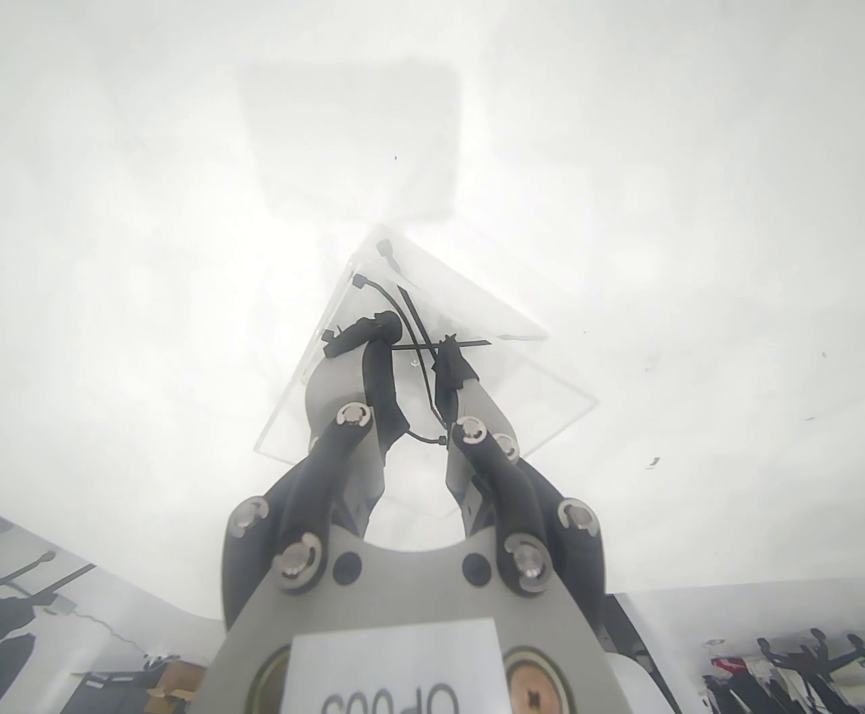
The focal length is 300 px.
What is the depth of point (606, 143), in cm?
9.8
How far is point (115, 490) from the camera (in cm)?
21.5
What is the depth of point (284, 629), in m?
0.05
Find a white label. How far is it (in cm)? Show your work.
Position in the image: (440, 668)
Edge pixels: (288, 666), (503, 666)
Span in pixels = 503 - 288 = 215 px
True span ≈ 3.4 cm
Distance = focal length · true span / span in pixels = 300 · 3.4 / 215 = 4.7 cm
